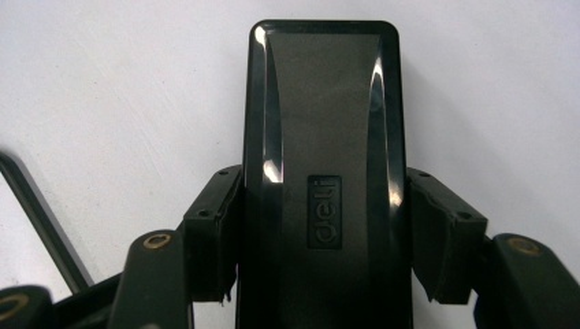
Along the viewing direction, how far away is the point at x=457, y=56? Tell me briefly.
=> The camera is separated from the point at x=457, y=56 by 12.3 centimeters.
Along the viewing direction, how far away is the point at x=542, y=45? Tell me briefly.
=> The camera is separated from the point at x=542, y=45 by 12.2 centimeters.
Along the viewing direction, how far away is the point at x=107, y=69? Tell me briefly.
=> The camera is separated from the point at x=107, y=69 by 12.8 centimeters.
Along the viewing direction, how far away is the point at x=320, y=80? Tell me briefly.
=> The camera is separated from the point at x=320, y=80 by 8.1 centimeters.
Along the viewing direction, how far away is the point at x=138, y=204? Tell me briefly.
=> The camera is separated from the point at x=138, y=204 by 11.7 centimeters.
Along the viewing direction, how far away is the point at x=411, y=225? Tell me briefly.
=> The camera is separated from the point at x=411, y=225 by 7.8 centimeters.
